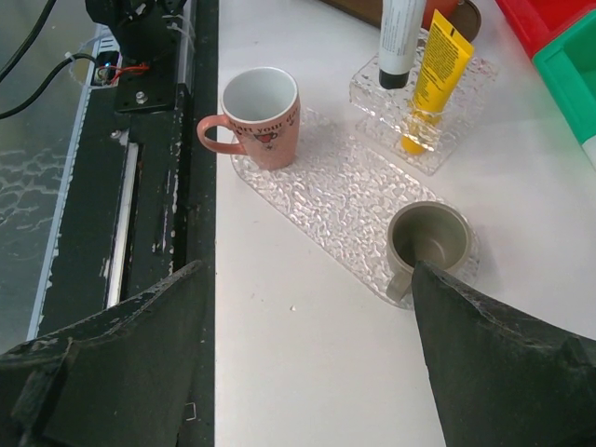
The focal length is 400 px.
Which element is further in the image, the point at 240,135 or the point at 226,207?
the point at 226,207

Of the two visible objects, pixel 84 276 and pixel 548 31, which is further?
pixel 548 31

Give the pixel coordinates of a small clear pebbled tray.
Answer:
[373,93]

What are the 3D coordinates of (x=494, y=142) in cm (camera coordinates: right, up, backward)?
(21.0, 8.6, -41.8)

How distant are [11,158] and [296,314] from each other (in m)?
0.373

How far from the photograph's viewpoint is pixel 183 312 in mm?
118

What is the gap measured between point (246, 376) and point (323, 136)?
0.257 meters

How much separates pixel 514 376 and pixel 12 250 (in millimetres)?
465

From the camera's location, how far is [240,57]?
0.513 meters

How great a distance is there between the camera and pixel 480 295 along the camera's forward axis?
0.346ft

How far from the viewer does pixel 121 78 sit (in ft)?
1.641

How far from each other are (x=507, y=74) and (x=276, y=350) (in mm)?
408

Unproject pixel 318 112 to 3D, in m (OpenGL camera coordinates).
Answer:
(0.024, 0.127, -0.458)

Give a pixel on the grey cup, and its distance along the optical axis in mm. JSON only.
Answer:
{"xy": [430, 237], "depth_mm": 352}

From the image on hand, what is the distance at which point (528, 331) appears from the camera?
0.266 ft

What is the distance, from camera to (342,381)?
12.83 inches

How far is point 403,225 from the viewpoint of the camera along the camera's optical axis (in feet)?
1.109

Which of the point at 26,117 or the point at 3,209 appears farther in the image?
the point at 26,117

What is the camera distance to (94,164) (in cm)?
44.8
